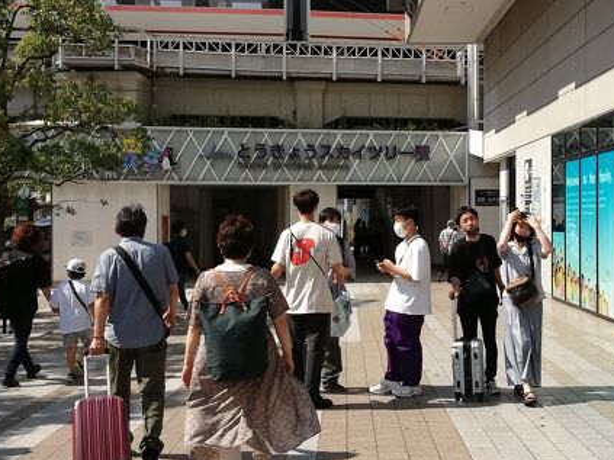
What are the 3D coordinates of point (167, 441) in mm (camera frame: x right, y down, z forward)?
(-1029, 1571, 6727)

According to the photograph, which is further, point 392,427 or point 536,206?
point 536,206

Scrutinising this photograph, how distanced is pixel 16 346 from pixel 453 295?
4.69m

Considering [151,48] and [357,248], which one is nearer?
[151,48]

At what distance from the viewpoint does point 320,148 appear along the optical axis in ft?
85.7

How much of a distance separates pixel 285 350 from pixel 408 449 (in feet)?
5.65

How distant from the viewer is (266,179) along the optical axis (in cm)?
2613

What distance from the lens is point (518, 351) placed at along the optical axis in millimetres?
7701

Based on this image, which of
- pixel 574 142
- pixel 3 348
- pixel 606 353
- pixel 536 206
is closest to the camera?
pixel 606 353

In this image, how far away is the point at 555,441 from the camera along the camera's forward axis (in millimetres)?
6352

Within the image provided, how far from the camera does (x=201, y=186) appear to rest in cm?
2866

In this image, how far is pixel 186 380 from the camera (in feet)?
16.5

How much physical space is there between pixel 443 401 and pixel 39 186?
12060 mm

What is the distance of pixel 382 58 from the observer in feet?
92.1

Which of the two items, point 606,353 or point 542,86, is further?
point 542,86

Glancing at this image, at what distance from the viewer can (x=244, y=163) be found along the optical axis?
1025 inches

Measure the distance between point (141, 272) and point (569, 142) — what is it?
11.1m

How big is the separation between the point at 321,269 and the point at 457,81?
73.9 feet

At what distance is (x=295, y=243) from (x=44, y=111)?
11.7 metres

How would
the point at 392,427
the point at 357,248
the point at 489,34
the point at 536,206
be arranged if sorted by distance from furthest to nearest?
the point at 357,248 > the point at 489,34 > the point at 536,206 > the point at 392,427

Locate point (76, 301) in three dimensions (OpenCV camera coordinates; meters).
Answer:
(-2.42, 0.75, 9.60)

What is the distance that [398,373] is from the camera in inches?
319

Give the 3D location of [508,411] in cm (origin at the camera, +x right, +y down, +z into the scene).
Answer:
(168, 152, 741)
